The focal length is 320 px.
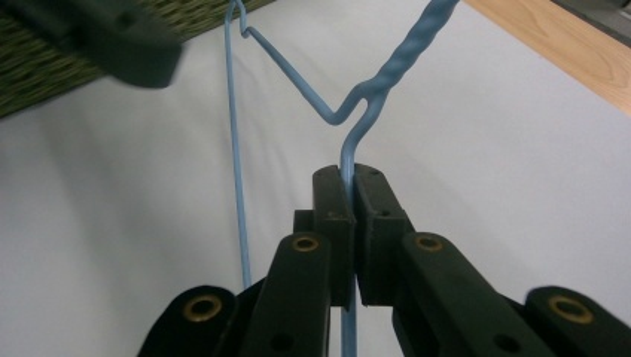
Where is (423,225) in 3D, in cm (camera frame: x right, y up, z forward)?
(7.3, -3.2, 21.9)

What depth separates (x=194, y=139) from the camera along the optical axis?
257mm

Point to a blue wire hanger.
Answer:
[362, 127]

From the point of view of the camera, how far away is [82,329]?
0.198 metres

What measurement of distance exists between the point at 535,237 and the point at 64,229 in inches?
12.68

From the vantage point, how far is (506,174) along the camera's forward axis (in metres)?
0.232

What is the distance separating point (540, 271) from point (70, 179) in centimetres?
33.6

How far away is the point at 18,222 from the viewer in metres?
0.231

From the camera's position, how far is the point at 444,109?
0.852 feet

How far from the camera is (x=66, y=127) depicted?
0.875 feet

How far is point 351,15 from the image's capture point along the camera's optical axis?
0.314 metres

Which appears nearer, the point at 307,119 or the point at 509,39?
the point at 307,119

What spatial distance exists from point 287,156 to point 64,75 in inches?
8.11

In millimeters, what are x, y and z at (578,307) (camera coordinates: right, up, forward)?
(45, -22, 55)

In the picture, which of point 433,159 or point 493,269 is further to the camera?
point 433,159

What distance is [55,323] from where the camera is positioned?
200 millimetres

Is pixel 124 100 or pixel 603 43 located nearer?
pixel 124 100

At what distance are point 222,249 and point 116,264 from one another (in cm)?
7.1
